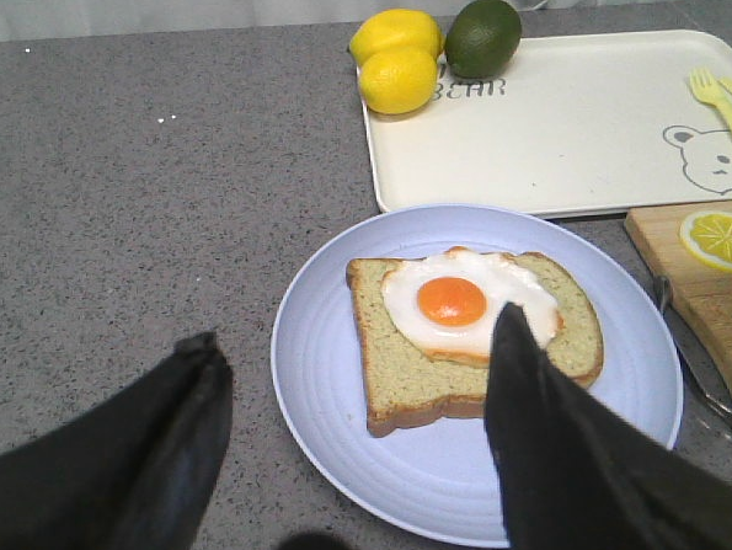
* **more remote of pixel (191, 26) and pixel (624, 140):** pixel (191, 26)
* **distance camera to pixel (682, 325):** 0.38 m
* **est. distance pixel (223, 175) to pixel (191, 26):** 0.28 m
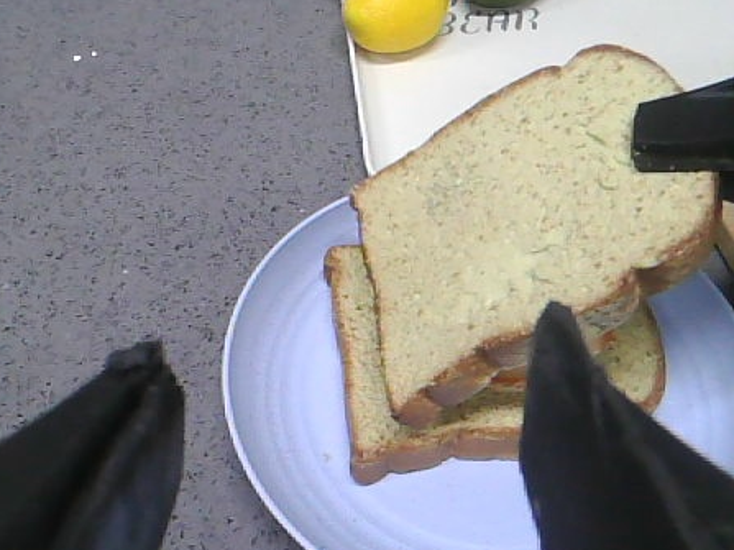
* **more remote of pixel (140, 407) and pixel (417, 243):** pixel (417, 243)
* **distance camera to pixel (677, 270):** 0.27 m
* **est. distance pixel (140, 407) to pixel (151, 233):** 0.35 m
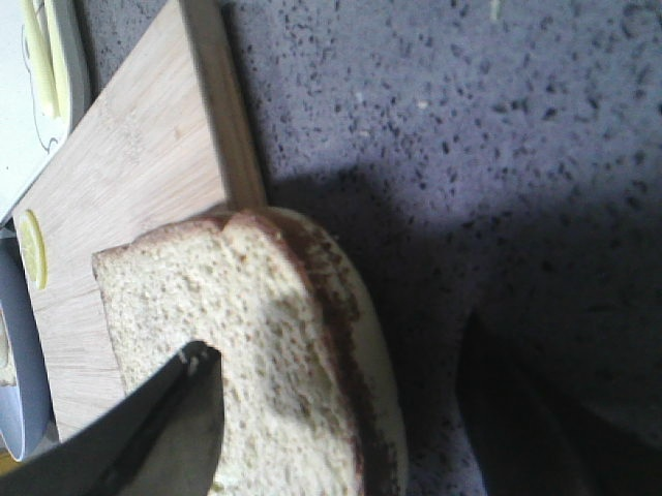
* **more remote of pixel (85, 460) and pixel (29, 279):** pixel (29, 279)
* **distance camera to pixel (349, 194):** 0.15 m
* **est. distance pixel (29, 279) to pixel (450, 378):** 0.37 m
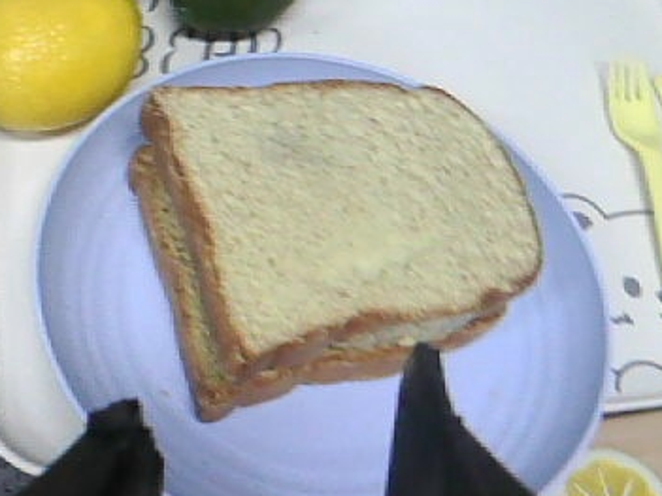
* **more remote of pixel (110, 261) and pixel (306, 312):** pixel (110, 261)
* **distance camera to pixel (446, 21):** 0.48 m
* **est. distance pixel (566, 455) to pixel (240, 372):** 0.12 m
